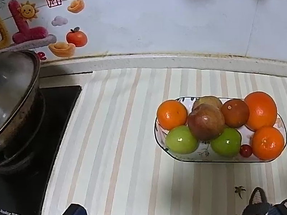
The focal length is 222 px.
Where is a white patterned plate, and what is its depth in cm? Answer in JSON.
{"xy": [160, 139], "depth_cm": 42.6}
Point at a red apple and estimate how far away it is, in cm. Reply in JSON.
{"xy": [206, 122], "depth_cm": 35.5}
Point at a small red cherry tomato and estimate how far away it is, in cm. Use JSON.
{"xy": [245, 150], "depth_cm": 40.2}
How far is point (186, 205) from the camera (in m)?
0.383
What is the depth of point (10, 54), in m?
0.373
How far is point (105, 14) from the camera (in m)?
0.436
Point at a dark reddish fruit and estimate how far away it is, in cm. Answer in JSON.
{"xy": [234, 112], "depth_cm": 38.1}
